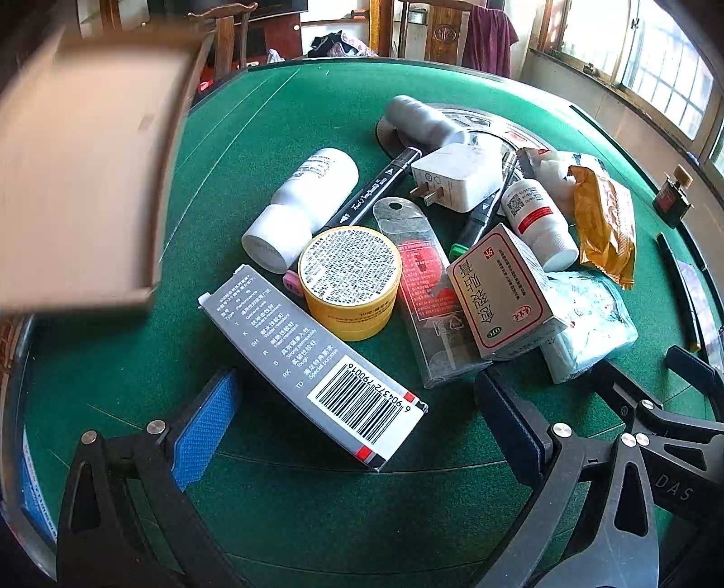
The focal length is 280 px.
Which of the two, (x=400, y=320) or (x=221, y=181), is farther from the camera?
(x=221, y=181)

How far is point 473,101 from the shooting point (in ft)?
1.026

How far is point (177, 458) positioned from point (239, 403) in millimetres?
48

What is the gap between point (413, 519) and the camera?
84mm

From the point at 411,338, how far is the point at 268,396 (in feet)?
0.222

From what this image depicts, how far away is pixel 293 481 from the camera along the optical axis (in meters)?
0.093

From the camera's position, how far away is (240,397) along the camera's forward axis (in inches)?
4.21

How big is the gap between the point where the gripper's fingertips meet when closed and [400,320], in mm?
31

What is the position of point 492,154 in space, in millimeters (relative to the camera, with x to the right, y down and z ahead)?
(88, -94, 153)

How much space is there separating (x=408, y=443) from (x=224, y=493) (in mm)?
83

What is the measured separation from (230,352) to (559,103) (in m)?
0.803

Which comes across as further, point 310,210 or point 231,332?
point 310,210

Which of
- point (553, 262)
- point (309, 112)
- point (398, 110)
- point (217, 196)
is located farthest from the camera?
point (309, 112)

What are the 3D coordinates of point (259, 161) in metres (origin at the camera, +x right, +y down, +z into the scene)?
(-0.085, -0.115, 0.208)

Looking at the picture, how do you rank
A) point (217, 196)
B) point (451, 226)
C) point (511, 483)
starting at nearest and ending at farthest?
point (511, 483), point (451, 226), point (217, 196)

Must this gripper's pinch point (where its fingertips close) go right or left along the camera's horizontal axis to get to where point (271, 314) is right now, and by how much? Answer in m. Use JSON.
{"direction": "left", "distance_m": 0.032}

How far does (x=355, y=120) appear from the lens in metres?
0.250

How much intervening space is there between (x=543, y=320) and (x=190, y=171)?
0.287m

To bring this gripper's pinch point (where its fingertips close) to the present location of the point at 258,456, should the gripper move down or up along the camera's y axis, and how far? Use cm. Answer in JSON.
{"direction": "down", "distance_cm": 3.2}

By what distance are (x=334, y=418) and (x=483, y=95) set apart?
1.656ft

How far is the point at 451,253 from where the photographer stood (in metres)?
0.142

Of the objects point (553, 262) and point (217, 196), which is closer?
point (553, 262)

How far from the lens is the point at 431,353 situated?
107 mm

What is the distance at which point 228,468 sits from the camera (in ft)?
0.308

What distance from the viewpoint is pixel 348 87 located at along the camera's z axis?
0.321 meters

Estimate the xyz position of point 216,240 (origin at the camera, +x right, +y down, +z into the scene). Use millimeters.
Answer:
(-91, -36, 161)

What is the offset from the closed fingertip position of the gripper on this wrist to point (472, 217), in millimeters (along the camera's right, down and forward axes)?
(67, -82, 21)
